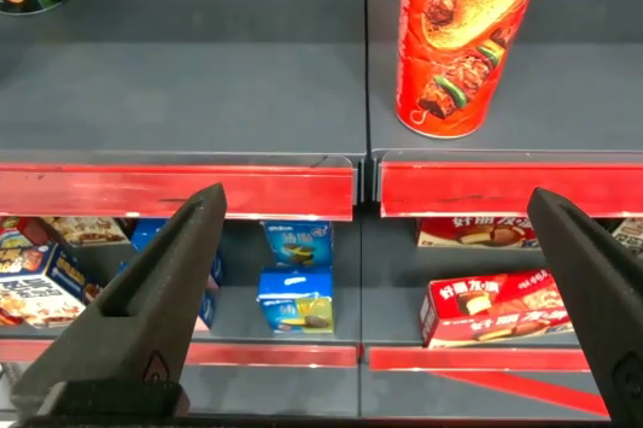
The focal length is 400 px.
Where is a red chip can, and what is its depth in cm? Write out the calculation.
Location: (457, 60)
Edge pixels: (397, 63), (503, 66)
Span in pixels = sqrt((503 - 397)^2 + (66 - 63)^2) = 106 px
Real span: about 6.5 cm
Distance = focal length * real span / span in pixels = 400 * 6.5 / 106 = 24.5 cm
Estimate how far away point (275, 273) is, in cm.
54.4
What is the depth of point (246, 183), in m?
0.28
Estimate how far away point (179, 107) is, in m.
0.31
